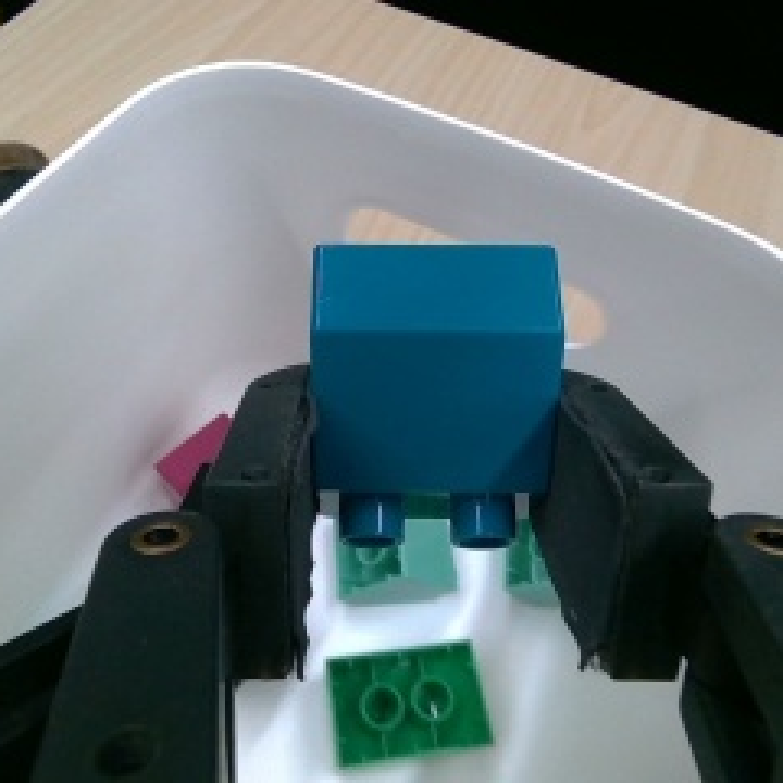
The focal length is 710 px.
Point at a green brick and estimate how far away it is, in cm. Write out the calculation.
Position in the image: (409, 709)
Edge pixels: (335, 713), (481, 694)
Size in the image = √((481 − 335)² + (713 − 694)²) = 147 px
Actual size ≈ 4.6 cm
Depth = focal length × actual size ÷ size in the image = 710 × 4.6 ÷ 147 = 22.2 cm
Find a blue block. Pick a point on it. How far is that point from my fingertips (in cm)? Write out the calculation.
Where the fingertips would meet: pixel (432, 431), depth ≈ 11.2 cm
Blue block: pixel (438, 327), depth ≈ 9.5 cm
Forward = object depth − fingertip depth = 9.5 − 11.2 = -1.7 cm
Right of the fingertips ≈ -0.1 cm
Down from the fingertips ≈ -1.5 cm
Total distance = √(forward² + right² + down²) = √((-1.7)² + (-0.1)² + (-1.5)²) = 2.3 cm
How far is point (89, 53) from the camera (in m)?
0.420
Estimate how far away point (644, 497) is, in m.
0.074
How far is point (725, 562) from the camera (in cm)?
6.8
